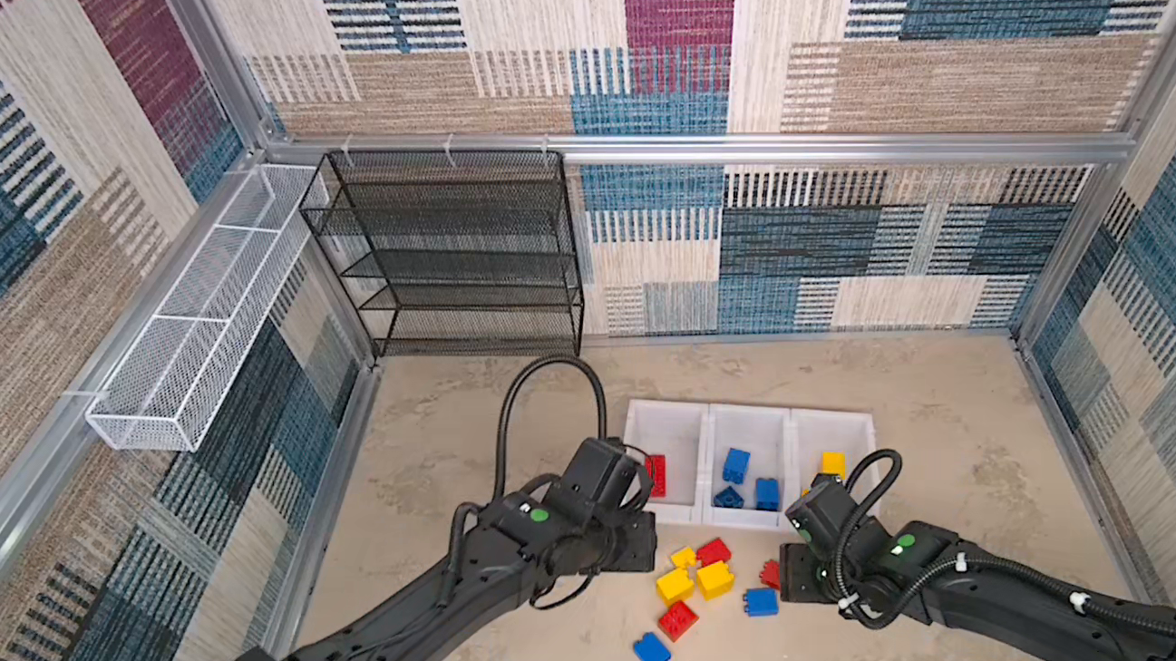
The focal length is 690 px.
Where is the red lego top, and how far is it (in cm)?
(715, 551), 95.2 cm
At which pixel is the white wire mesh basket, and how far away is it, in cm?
(169, 393), 71.2 cm
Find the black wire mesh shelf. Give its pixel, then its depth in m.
(432, 253), 1.113 m
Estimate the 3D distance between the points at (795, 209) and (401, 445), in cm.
73.2
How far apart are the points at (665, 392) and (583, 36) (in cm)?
53.6
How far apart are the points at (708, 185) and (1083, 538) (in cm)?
75.4
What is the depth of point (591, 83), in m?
0.903
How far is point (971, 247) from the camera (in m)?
1.131
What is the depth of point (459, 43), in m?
0.856
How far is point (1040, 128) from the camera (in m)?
0.964
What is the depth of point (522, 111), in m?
0.933
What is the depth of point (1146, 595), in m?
0.971
